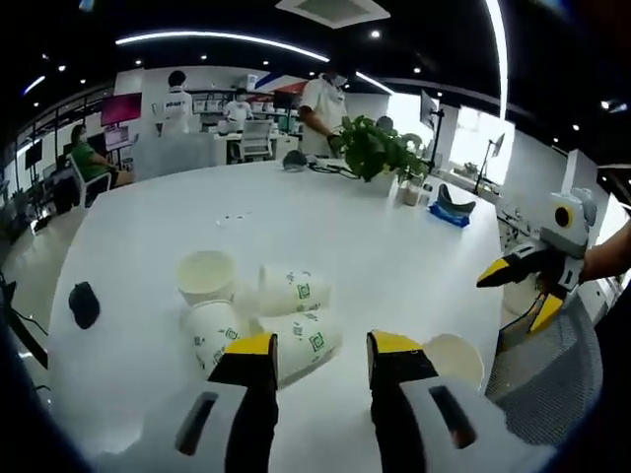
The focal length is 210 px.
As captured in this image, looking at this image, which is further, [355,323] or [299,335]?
[355,323]

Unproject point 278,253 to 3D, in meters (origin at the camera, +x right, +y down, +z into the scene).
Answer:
(-0.079, 0.033, 0.390)

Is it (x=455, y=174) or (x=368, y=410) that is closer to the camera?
(x=368, y=410)

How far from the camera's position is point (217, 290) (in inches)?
7.29

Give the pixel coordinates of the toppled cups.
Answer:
(264, 312)

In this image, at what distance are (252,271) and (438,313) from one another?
324 millimetres

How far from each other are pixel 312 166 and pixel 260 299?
96.3 cm

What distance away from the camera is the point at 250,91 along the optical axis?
13.082 ft

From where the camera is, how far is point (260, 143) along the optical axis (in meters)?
2.69

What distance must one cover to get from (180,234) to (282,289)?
319 millimetres

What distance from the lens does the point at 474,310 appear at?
0.994ft

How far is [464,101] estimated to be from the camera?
352.0cm

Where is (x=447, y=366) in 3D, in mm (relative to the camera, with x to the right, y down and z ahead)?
(115, 118, 137)

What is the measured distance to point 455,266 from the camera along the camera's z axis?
1.410 ft

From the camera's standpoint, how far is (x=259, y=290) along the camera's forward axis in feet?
0.74

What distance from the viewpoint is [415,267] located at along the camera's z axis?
0.41 meters

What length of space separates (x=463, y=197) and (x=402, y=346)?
152.0 centimetres

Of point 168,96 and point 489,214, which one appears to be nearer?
point 489,214
